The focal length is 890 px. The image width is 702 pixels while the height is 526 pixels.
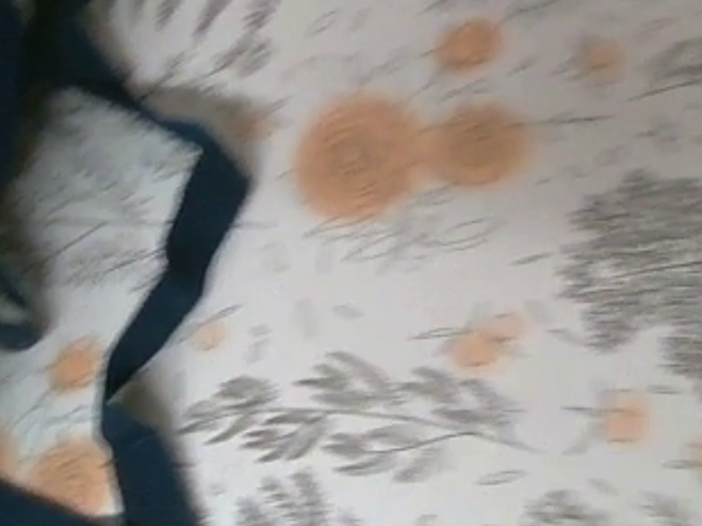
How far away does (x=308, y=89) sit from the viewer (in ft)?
1.04

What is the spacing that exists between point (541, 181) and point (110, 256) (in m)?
0.15

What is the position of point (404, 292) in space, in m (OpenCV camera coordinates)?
(0.017, 0.009, 0.288)

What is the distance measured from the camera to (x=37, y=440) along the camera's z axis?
0.31m

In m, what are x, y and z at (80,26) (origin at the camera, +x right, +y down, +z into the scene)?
(-0.107, -0.094, 0.348)

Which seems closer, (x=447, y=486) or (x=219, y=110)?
(x=447, y=486)

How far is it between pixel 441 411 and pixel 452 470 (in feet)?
0.06

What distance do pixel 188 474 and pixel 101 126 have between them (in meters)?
0.13

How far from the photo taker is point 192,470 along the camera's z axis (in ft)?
0.96

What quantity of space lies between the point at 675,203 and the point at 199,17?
191 millimetres

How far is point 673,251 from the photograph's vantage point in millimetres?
268

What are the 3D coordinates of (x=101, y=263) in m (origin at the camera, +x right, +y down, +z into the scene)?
(-0.088, -0.001, 0.322)

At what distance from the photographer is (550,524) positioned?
259mm

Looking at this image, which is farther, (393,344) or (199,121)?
(199,121)

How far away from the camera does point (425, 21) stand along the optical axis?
314 mm

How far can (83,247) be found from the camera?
0.33 m

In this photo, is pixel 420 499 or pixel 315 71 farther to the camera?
pixel 315 71

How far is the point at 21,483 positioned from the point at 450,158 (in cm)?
17.8

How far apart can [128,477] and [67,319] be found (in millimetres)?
61

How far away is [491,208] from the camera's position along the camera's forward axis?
0.29 metres

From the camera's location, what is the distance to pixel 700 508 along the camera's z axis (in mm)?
249
